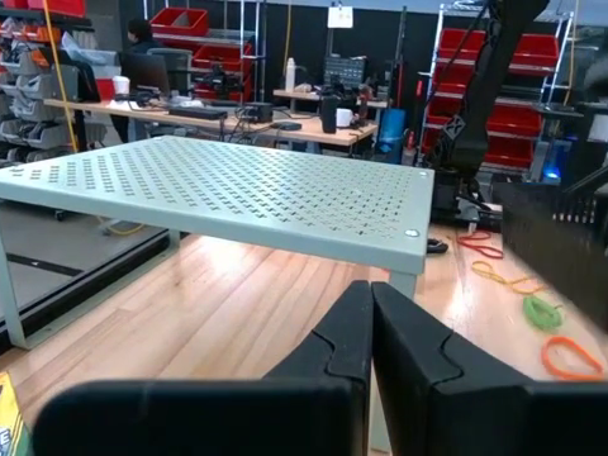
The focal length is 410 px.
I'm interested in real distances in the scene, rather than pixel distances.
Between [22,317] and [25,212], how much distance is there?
308.5 centimetres

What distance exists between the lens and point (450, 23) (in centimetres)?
403.2

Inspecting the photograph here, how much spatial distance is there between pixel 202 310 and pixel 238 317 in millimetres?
41

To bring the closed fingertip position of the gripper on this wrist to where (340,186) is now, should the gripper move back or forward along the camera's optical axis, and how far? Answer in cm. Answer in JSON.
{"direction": "forward", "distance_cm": 23.8}

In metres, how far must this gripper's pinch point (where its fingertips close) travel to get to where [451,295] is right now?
0.42

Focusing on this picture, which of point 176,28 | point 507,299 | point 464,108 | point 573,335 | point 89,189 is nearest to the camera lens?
point 89,189

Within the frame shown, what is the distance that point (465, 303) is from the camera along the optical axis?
0.47 meters

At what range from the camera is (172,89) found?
112.88 inches

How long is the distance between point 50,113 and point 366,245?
2835mm

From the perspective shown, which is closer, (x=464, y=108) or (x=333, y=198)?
(x=333, y=198)

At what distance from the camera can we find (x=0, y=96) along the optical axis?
263.1 centimetres

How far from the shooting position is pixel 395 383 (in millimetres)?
77

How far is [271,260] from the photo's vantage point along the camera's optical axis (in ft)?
1.83

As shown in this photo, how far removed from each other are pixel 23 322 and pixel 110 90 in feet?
8.38

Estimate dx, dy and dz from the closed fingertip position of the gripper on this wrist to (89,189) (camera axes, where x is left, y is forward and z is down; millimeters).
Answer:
(167, 188, -47)

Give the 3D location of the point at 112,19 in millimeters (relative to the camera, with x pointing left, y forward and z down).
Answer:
(1951, 4332, -2130)

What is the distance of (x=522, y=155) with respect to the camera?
152.48 inches

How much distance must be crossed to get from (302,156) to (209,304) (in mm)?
190

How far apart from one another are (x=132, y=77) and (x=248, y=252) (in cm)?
261.0

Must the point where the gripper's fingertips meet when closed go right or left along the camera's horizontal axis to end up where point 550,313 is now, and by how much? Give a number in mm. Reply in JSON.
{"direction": "right", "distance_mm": 266}

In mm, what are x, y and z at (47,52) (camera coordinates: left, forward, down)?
(1442, 2417, -991)

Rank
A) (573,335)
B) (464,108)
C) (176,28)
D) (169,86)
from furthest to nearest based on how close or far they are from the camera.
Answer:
1. (176,28)
2. (169,86)
3. (464,108)
4. (573,335)

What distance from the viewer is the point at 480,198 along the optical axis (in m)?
0.74

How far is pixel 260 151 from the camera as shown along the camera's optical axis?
46.2 centimetres

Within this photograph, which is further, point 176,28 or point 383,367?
point 176,28

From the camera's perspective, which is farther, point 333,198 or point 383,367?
point 333,198

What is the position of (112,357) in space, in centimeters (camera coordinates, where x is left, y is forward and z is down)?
(16.5, 36.4, 11.2)
